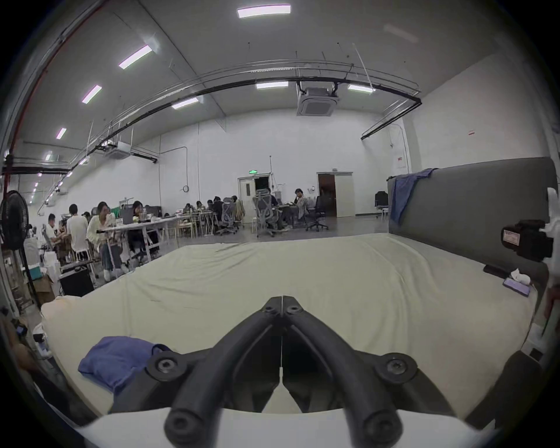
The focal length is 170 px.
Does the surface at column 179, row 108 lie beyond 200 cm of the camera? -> Yes
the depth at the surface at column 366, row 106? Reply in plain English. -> From the viewpoint of this photo, the surface at column 366, row 106 is 586 cm away.
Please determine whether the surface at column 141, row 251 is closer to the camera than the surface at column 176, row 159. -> Yes
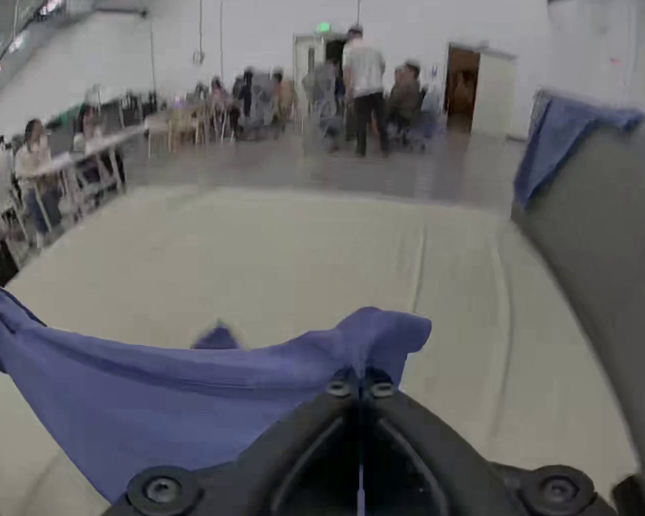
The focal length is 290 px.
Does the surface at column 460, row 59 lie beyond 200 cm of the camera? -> Yes
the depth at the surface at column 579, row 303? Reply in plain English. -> From the viewpoint of this photo, the surface at column 579, row 303 is 51 cm away.
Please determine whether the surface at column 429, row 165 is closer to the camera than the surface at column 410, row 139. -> Yes
